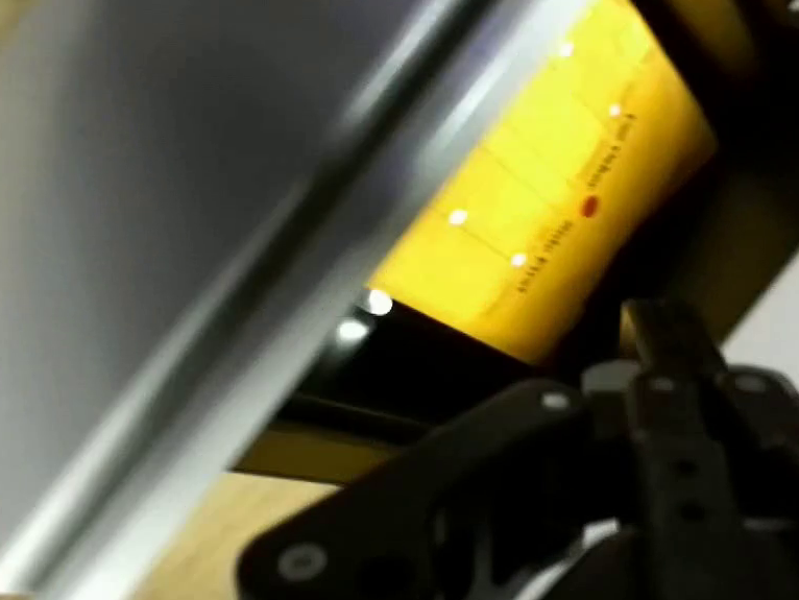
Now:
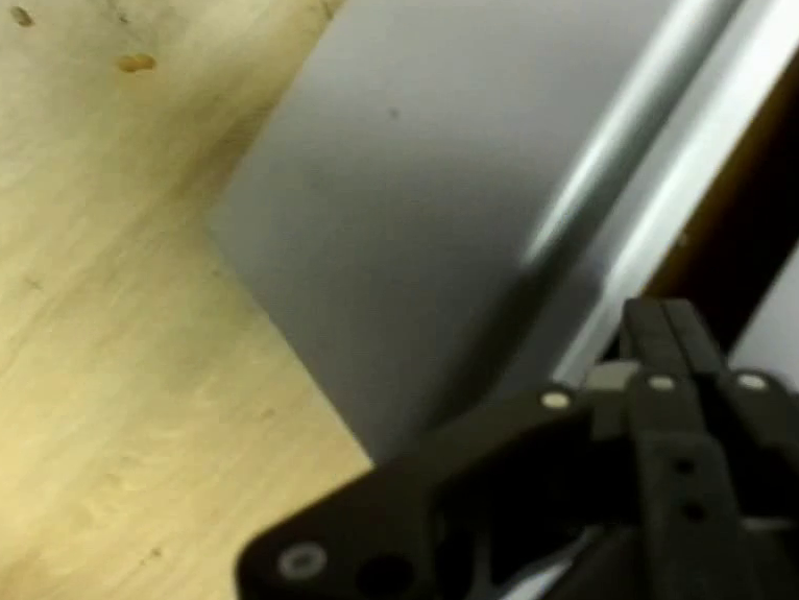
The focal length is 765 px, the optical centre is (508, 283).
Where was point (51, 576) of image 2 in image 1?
hidden
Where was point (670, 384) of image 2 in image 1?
on the gripper
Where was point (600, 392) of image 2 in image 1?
on the gripper
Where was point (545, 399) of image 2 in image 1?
on the gripper
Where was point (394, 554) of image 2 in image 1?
on the gripper
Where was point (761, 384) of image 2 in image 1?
on the gripper
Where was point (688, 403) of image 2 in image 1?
on the gripper
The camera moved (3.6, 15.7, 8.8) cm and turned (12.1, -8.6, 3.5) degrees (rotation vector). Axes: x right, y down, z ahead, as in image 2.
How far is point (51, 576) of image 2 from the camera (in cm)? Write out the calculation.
Same point in image 1: hidden, so can't triangulate
Depth by eye ≈ 50.7 cm
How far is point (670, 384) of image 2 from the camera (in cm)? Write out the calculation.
Same point in image 1: it moves with the camera, so can't triangulate
Depth by eye ≈ 12.3 cm
